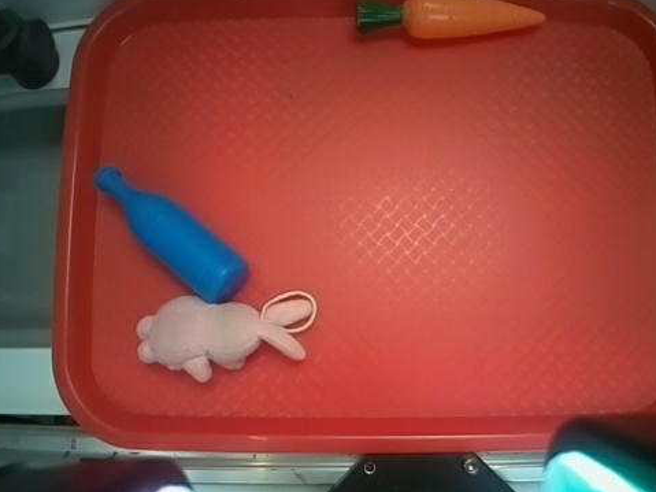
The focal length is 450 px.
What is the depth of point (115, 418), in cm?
26.0
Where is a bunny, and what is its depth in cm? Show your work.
Location: (215, 332)
Endpoints: (138, 339), (297, 341)
Span in pixels = √((297 - 138)² + (341 - 339)²) = 159 px
True span ≈ 9.5 cm
Distance from the camera = focal length · true span / span in pixels = 450 · 9.5 / 159 = 26.9 cm
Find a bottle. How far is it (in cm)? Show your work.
Location: (174, 239)
Endpoints: (149, 252), (185, 211)
Span in pixels = √((185 - 149)² + (252 - 211)²) = 55 px
True span ≈ 3.2 cm
Distance from the camera = focal length · true span / span in pixels = 450 · 3.2 / 55 = 26.2 cm
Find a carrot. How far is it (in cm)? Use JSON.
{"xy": [455, 15], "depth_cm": 28.1}
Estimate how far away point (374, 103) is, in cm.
28.8
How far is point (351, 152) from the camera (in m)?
0.28
